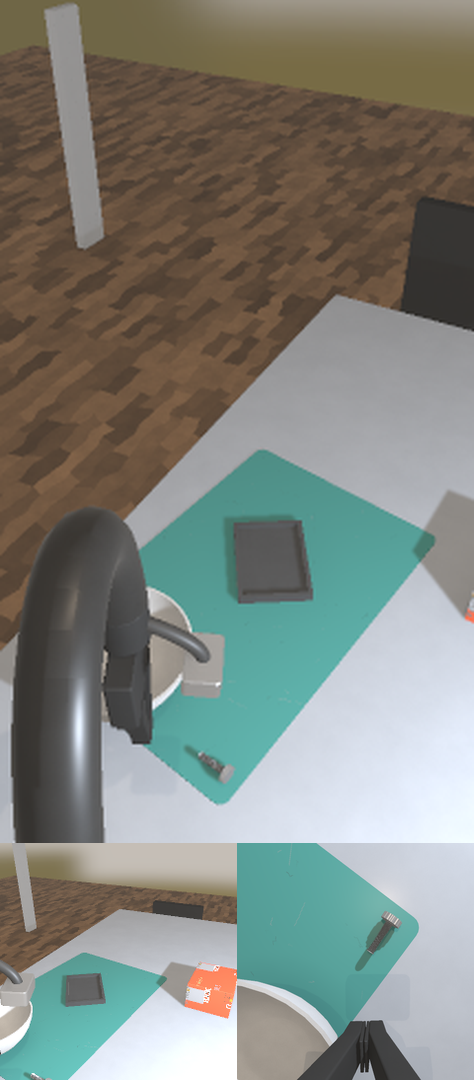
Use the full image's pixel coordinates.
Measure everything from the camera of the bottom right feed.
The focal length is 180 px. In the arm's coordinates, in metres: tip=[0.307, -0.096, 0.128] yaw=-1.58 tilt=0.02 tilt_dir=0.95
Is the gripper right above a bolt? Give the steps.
Bolt: pixel (384, 929)
Spot straight below the gripper: (370, 1009)
Offset right in the picture ≈ 0.016 m
Offset up in the picture ≈ 0.078 m
Picture right, in the arm's axes = (cos(yaw), sin(yaw)) = (cos(-1.58), sin(-1.58)) = (-0.009, -1.000)
Picture up, in the arm's axes = (-sin(yaw), cos(yaw)) = (1.000, -0.009)
Move = offset right × picture right + offset up × picture up = 0.016 × (-0.009, -1.000) + 0.078 × (1.000, -0.009) = (0.078, -0.017) m
Goal = tip + move = (0.307, -0.096) + (0.078, -0.017) = (0.385, -0.113) m
Length of the move = √(0.078² + (-0.017)²) = 0.080 m
Lined up (within 0.02 m)? 0.080 ≥ 0.02, so no
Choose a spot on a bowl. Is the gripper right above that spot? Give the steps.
Bowl: pixel (270, 1032)
Spot straight below the gripper: (370, 1009)
Offset right in the picture ≈ -0.100 m
Offset up in the picture ≈ -0.020 m
Picture right, in the arm's axes = (cos(yaw), sin(yaw)) = (cos(-1.58), sin(-1.58)) = (-0.009, -1.000)
Picture up, in the arm's axes = (-sin(yaw), cos(yaw)) = (1.000, -0.009)
Move = offset right × picture right + offset up × picture up = -0.100 × (-0.009, -1.000) + (-0.020) × (1.000, -0.009) = (-0.019, 0.100) m
Goal = tip + move = (0.307, -0.096) + (-0.019, 0.100) = (0.288, 0.004) m
Length of the move = √((-0.019)² + 0.100²) = 0.102 m
Lined up (within 0.02 m)? 0.102 ≥ 0.02, so no
